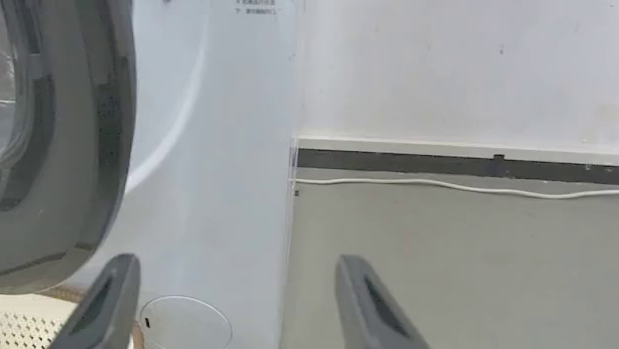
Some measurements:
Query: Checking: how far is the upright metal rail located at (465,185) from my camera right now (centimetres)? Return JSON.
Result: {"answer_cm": null}
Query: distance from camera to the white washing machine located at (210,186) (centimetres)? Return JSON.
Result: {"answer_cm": 45.1}
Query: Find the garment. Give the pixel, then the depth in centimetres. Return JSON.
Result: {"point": null, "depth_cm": null}
